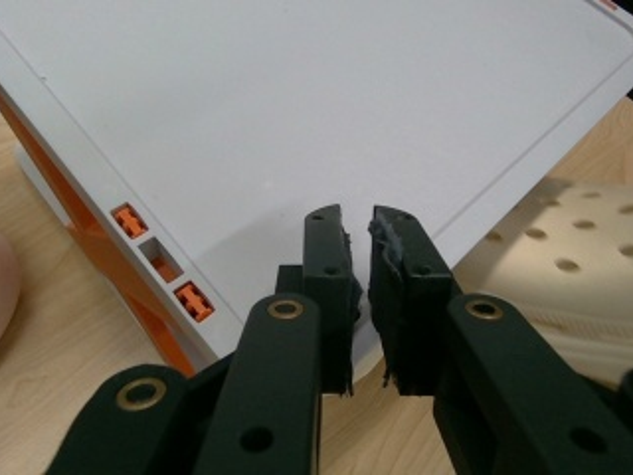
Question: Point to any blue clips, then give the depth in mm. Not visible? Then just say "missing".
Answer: missing

Question: What's the length of the vector from the orange side clips at (x=196, y=301) to the surface at (x=4, y=384)? Not visible? Then just say "missing".
Answer: Around 216 millimetres.

